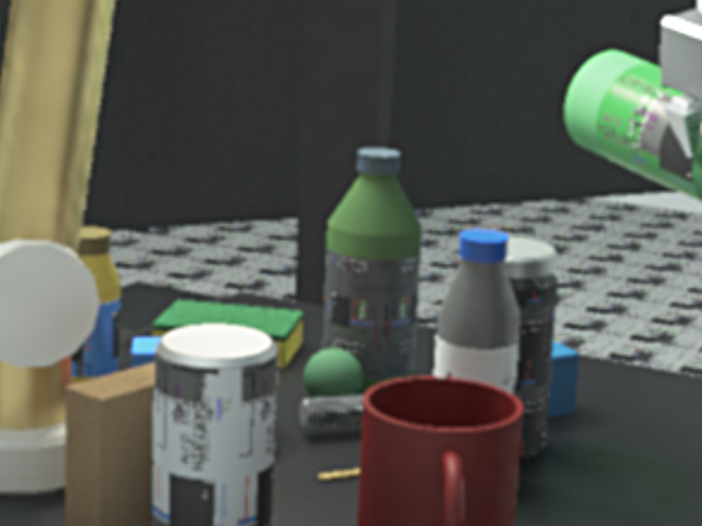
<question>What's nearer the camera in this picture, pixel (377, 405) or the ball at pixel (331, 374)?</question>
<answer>pixel (377, 405)</answer>
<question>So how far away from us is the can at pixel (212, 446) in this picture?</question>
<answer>roughly 850 millimeters</answer>
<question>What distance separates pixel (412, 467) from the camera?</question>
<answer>roughly 857 millimeters</answer>
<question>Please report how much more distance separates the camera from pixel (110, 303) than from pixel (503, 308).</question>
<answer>roughly 160 millimeters</answer>
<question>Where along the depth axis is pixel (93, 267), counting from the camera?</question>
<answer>roughly 1114 millimeters</answer>
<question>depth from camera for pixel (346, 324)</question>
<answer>roughly 1144 millimeters</answer>
